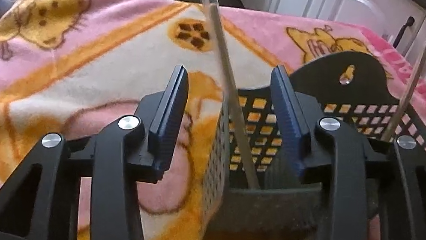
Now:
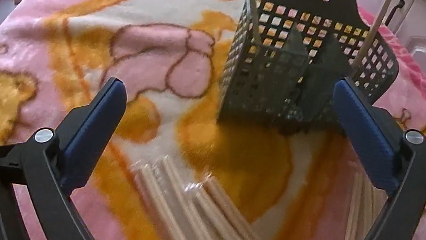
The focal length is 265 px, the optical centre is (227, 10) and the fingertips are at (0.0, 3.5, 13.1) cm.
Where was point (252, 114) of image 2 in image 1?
[246, 232]
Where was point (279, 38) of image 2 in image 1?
[277, 136]
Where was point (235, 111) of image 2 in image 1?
[224, 230]
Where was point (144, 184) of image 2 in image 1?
out of view
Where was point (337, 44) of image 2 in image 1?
[357, 128]
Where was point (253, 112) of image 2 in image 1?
[247, 230]
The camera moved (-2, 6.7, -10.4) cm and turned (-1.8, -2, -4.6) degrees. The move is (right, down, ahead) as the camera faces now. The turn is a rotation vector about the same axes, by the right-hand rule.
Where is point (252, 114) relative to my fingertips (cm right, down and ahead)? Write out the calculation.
Match in image 1: (246, 232)
Lens distortion: too large to triangulate
Estimated depth ≈ 27.3 cm
Right of the camera ≈ 2.7 cm
Down from the camera ≈ 11.3 cm
Offset = (right, down, depth) - fingertips = (2.7, 11.3, 27.3) - (0.0, 3.5, 13.1) = (2.7, 7.8, 14.2) cm
Between the fingers? no
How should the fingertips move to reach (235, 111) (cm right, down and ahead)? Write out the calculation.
Match in image 1: (224, 230)
Lens distortion: too large to triangulate
Estimated depth ≈ 27.0 cm
Right of the camera ≈ 0.8 cm
Down from the camera ≈ 10.8 cm
Offset = (right, down, depth) - fingertips = (0.8, 10.8, 27.0) - (0.0, 3.5, 13.1) = (0.8, 7.3, 13.9) cm
Between the fingers? no
